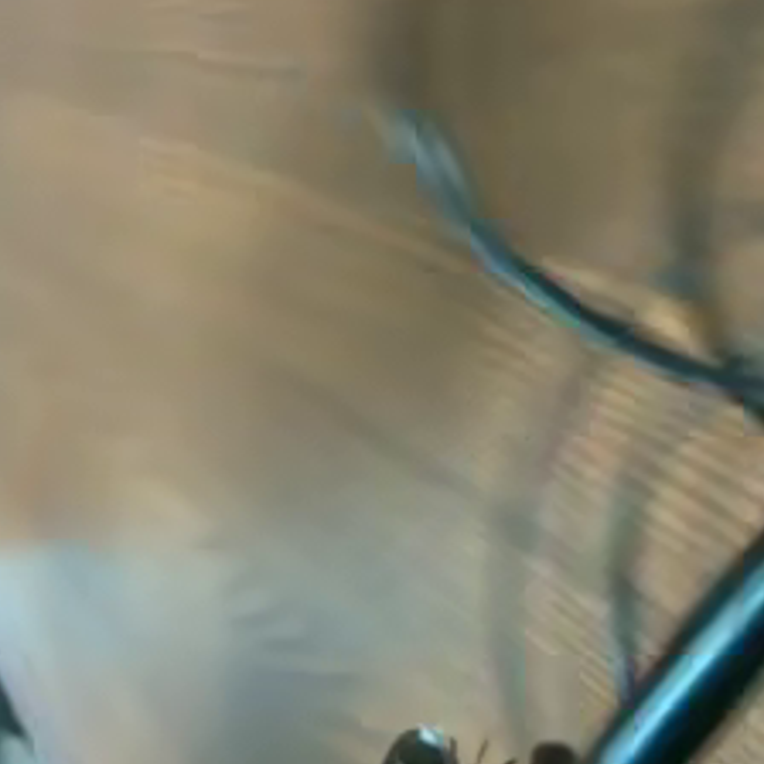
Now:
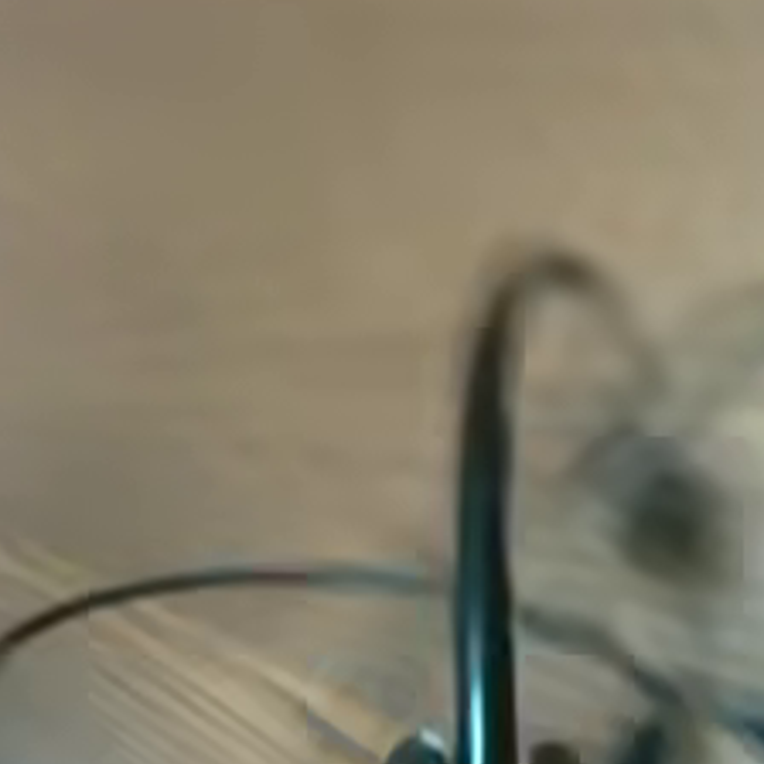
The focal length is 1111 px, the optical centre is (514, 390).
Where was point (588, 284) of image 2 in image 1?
out of view
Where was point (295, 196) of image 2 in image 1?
out of view
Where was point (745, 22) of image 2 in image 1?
out of view
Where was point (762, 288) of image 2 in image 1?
out of view
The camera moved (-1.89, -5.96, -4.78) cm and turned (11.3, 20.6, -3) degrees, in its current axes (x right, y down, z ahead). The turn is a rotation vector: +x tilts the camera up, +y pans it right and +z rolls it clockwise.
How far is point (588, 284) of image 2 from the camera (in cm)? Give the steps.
Same point in image 1: out of view, so can't triangulate
Estimated depth ≈ 29.5 cm
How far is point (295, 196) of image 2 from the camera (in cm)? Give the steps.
Same point in image 1: out of view, so can't triangulate
Estimated depth ≈ 35.8 cm
